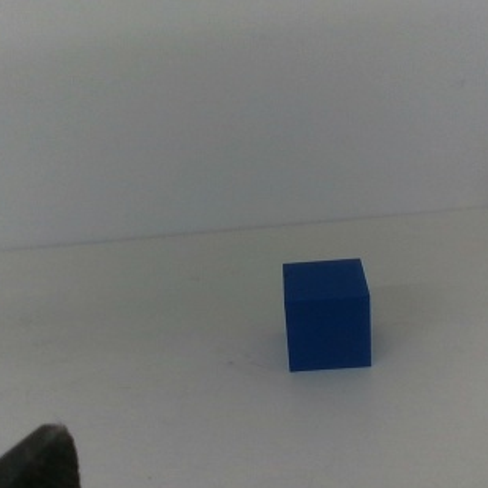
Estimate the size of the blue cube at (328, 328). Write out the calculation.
Actual size ≈ 7.1 cm
Edge pixels: (324, 260), (331, 369)
Apparent size = √((331 − 324)² + (369 − 260)²) = 109 px
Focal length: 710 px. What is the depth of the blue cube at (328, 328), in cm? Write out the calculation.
Distance = focal length × actual size / apparent size = 710 × 7.1 / 109 = 46.2 cm
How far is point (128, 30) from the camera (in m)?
0.587
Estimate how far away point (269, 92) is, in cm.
61.4
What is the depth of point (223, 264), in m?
0.605
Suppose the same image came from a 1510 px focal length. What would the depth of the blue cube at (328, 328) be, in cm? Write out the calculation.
Distance = focal length × actual size / apparent size = 1510 × 7.1 / 109 = 98.4 cm
